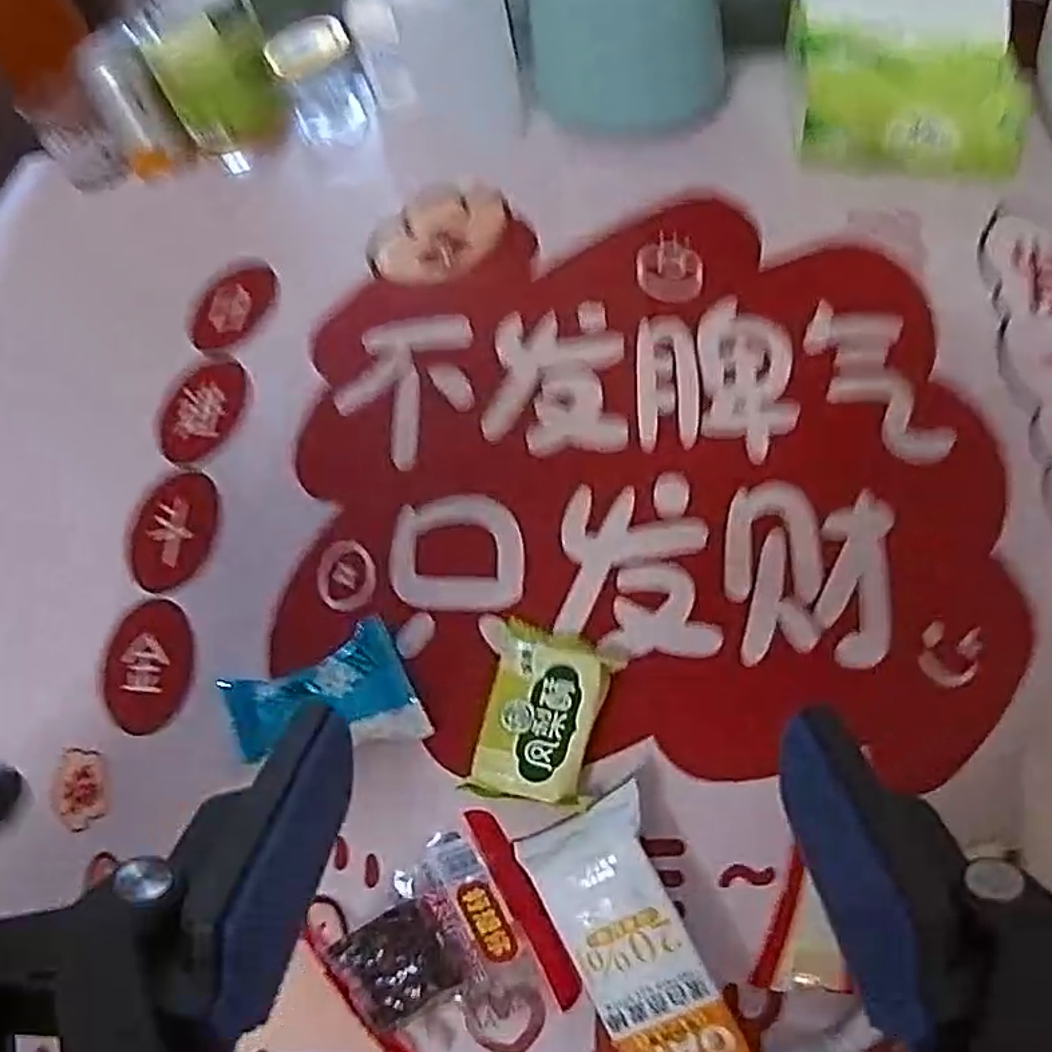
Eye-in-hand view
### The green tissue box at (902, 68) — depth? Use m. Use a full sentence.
The green tissue box at (902, 68) has a depth from the camera of 0.358 m.

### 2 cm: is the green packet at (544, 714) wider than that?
yes

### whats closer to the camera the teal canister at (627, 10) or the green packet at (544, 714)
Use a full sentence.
Looking at the teal canister at (627, 10) and the green packet at (544, 714), the camera sits closer to the green packet.

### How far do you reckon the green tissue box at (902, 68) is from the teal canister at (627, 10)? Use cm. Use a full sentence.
The distance separating the green tissue box at (902, 68) and the teal canister at (627, 10) is roughly 14.7 cm.

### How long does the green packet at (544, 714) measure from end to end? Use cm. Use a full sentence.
Tip to tip, the green packet at (544, 714) measures about 6.3 cm.

